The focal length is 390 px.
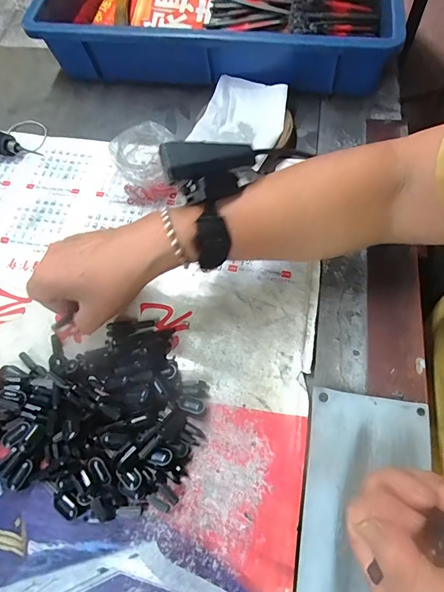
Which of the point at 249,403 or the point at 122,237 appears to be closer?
the point at 122,237

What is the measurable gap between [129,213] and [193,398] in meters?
0.211

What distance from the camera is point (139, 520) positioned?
317mm

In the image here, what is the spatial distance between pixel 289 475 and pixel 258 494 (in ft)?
0.092

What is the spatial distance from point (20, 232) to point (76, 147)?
0.122 meters

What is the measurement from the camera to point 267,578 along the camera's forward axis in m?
0.291

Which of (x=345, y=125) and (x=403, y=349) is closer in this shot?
(x=403, y=349)

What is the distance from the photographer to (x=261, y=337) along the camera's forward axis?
14.21 inches

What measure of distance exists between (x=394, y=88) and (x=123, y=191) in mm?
347

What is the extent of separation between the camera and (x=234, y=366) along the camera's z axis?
13.91 inches

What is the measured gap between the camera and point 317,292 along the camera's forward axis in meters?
0.371

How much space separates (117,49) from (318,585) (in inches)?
22.03

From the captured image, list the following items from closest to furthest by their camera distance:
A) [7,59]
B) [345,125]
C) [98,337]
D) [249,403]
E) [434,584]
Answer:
[434,584] < [249,403] < [98,337] < [345,125] < [7,59]

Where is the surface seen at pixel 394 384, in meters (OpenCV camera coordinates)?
(0.149, 0.076, 0.330)

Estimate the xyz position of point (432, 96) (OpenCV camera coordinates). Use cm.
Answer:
(66.1, -62.4, 115.3)

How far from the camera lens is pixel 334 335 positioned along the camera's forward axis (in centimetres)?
35.5

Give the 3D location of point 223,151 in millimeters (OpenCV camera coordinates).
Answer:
(2, -109, 294)

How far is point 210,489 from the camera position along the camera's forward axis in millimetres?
319

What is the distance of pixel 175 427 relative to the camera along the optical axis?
0.332 metres

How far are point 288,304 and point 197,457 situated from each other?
154 millimetres

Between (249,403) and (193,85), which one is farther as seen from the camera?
(193,85)

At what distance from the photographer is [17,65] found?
0.544m

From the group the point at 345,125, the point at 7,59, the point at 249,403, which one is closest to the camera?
the point at 249,403
